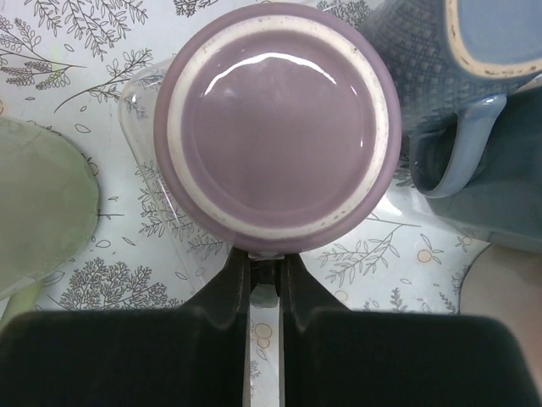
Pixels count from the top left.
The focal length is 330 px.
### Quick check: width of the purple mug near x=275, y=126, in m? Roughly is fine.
0.08 m.

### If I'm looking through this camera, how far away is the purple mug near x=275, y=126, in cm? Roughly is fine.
11 cm.

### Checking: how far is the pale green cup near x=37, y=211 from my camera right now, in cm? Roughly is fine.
13 cm.

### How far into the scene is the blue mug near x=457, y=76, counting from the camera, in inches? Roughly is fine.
4 in.

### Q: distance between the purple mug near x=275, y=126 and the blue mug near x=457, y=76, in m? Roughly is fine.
0.06 m.

